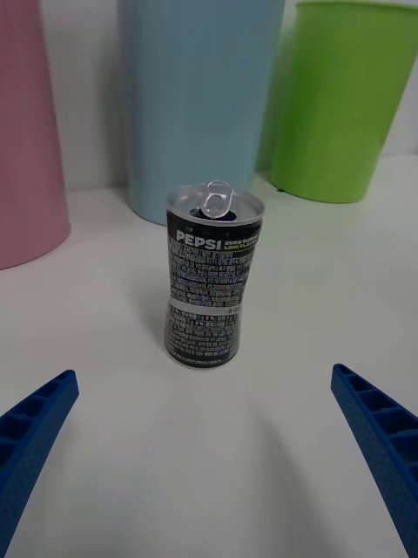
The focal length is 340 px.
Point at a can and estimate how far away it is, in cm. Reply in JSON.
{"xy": [212, 273], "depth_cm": 17.4}
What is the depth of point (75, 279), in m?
0.289
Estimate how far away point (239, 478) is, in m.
0.158
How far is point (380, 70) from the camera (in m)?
0.391
